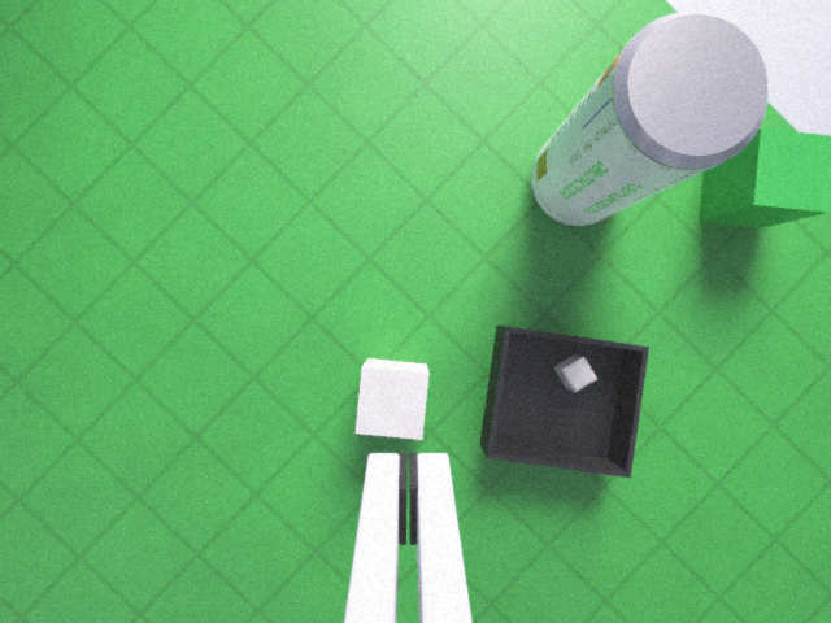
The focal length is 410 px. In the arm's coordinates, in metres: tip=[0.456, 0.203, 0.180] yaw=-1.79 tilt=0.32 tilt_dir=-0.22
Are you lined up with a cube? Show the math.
Cube: pixel (392, 399)
Going straight down, the gripper lands at: (408, 402)
Gap right in the image ≈ -0.009 m
Gap up in the image ≈ 0.002 m
Image right, in the arm's axes = (cos(yaw), sin(yaw)) = (cos(-1.79), sin(-1.79)) = (-0.217, -0.976)
Image up, in the arm's axes = (-sin(yaw), cos(yaw)) = (0.976, -0.217)
Move = gap right × image right + gap up × image up = -0.009 × (-0.217, -0.976) + 0.002 × (0.976, -0.217) = (0.004, 0.008) m
Target = tip + move = (0.456, 0.203) + (0.004, 0.008) = (0.460, 0.211) m
Distance to move = √(0.004² + 0.008²) = 0.009 m
Lined up (within 0.02 m)? 0.009 < 0.02, so yes
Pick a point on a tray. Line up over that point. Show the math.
Tray: pixel (557, 413)
Going straight down, the gripper lands at: (408, 402)
Gap right in the image ≈ 0.105 m
Gap up in the image ≈ -0.017 m
Image right, in the arm's axes = (cos(yaw), sin(yaw)) = (cos(-1.79), sin(-1.79)) = (-0.217, -0.976)
Image up, in the arm's axes = (-sin(yaw), cos(yaw)) = (0.976, -0.217)
Move = gap right × image right + gap up × image up = 0.105 × (-0.217, -0.976) + (-0.017) × (0.976, -0.217) = (-0.039, -0.099) m
Target = tip + move = (0.456, 0.203) + (-0.039, -0.099) = (0.417, 0.104) m
Distance to move = √((-0.039)² + (-0.099)²) = 0.106 m
Lined up before the move (within 0.02 m)? 0.106 ≥ 0.02, so no
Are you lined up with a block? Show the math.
Block: pixel (575, 373)
Going straight down, the gripper lands at: (408, 402)
Gap right in the image ≈ 0.111 m
Gap up in the image ≈ 0.014 m
Image right, in the arm's axes = (cos(yaw), sin(yaw)) = (cos(-1.79), sin(-1.79)) = (-0.217, -0.976)
Image up, in the arm's axes = (-sin(yaw), cos(yaw)) = (0.976, -0.217)
Move = gap right × image right + gap up × image up = 0.111 × (-0.217, -0.976) + 0.014 × (0.976, -0.217) = (-0.010, -0.111) m
Target = tip + move = (0.456, 0.203) + (-0.010, -0.111) = (0.446, 0.092) m
Distance to move = √((-0.010)² + (-0.111)²) = 0.111 m
Lined up (within 0.02 m)? 0.111 ≥ 0.02, so no
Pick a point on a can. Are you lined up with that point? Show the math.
Can: pixel (653, 118)
Going straight down, the gripper lands at: (408, 402)
Gap right in the image ≈ 0.100 m
Gap up in the image ≈ 0.134 m
Image right, in the arm's axes = (cos(yaw), sin(yaw)) = (cos(-1.79), sin(-1.79)) = (-0.217, -0.976)
Image up, in the arm's axes = (-sin(yaw), cos(yaw)) = (0.976, -0.217)
Move = gap right × image right + gap up × image up = 0.100 × (-0.217, -0.976) + 0.134 × (0.976, -0.217) = (0.109, -0.127) m
Target = tip + move = (0.456, 0.203) + (0.109, -0.127) = (0.565, 0.076) m
Distance to move = √(0.109² + (-0.127)²) = 0.167 m
Lined up (within 0.02 m)? 0.167 ≥ 0.02, so no
